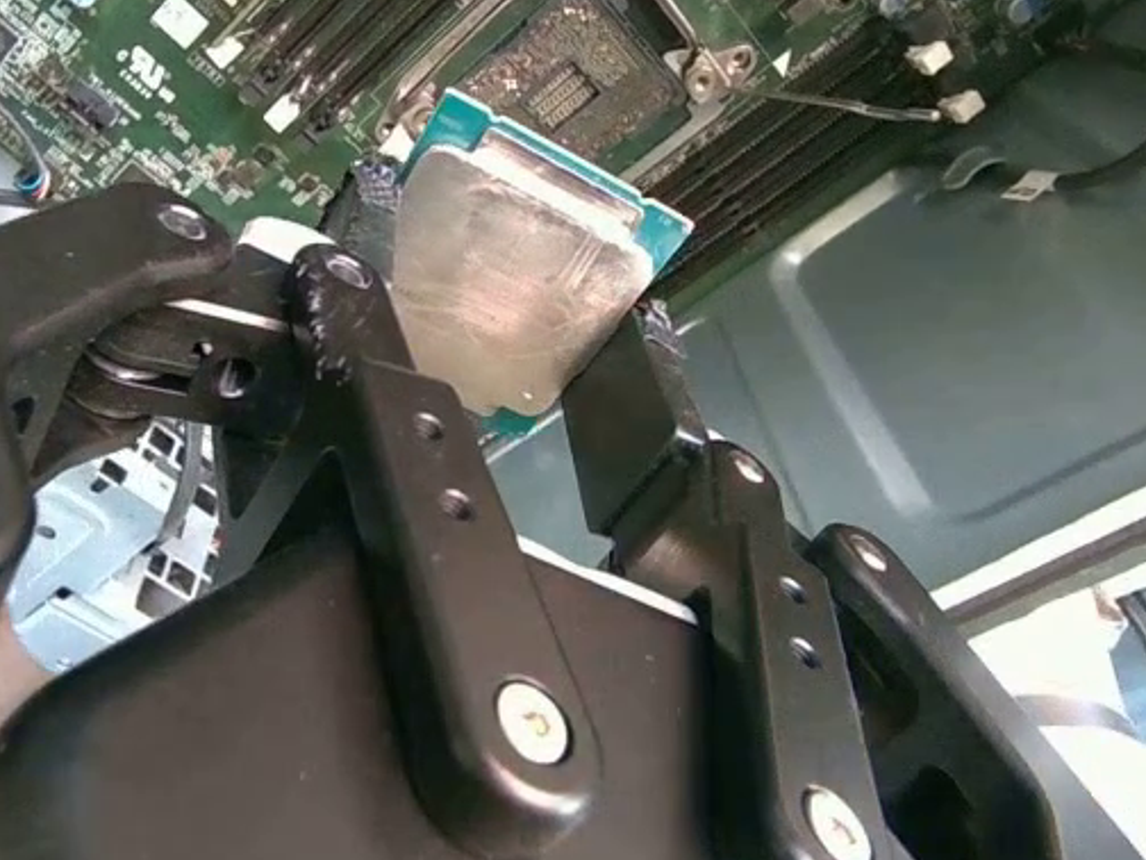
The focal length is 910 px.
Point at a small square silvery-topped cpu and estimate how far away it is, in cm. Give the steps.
Position in the image: (515, 265)
Opposite edges: (399, 211), (610, 332)
Apparent size = √((610 − 399)² + (332 − 211)²) = 243 px
Real size ≈ 4.0 cm
Depth = focal length × real size / apparent size = 910 × 4.0 / 243 = 15.0 cm
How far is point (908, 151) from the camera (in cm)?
28.6
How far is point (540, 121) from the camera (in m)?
0.280
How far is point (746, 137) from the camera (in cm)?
28.3
